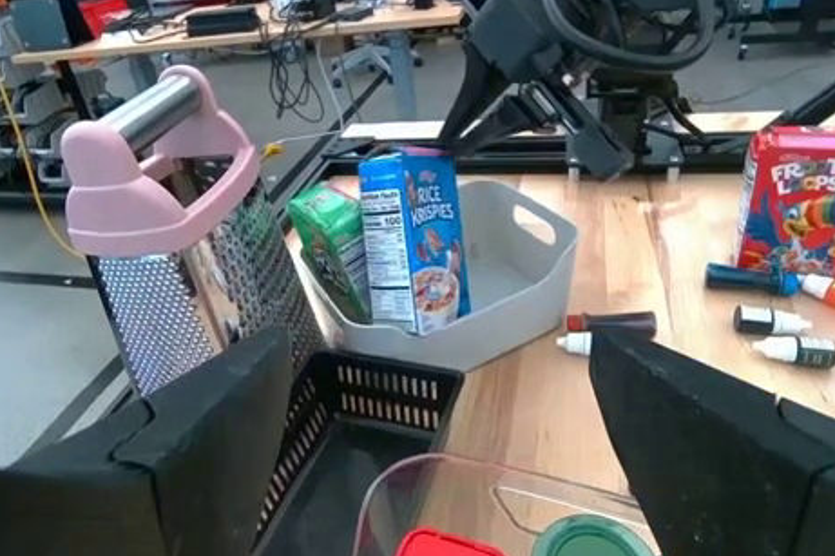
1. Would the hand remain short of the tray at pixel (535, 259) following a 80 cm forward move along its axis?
nope
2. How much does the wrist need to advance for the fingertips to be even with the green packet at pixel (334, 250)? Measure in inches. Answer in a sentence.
In the pointing direction, the distance still to close between the jaws and the green packet at pixel (334, 250) is 12.2 in.
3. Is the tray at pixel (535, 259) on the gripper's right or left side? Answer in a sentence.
The side of the gripper that the tray at pixel (535, 259) is on is the right.
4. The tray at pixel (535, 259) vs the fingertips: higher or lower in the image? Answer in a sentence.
The tray at pixel (535, 259) is higher in the image.
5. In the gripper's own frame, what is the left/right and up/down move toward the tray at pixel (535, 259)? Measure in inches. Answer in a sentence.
In the gripper's frame, pointing the fingers straight at the tray at pixel (535, 259) calls for a shift of 4.5 in to the right and 5.0 in down.
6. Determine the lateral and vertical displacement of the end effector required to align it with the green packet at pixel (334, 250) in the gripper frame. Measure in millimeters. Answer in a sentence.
The alignment correction needed for the green packet at pixel (334, 250) in the tool frame is 54 mm to the left and 89 mm down.
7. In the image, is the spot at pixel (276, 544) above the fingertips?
Nope.
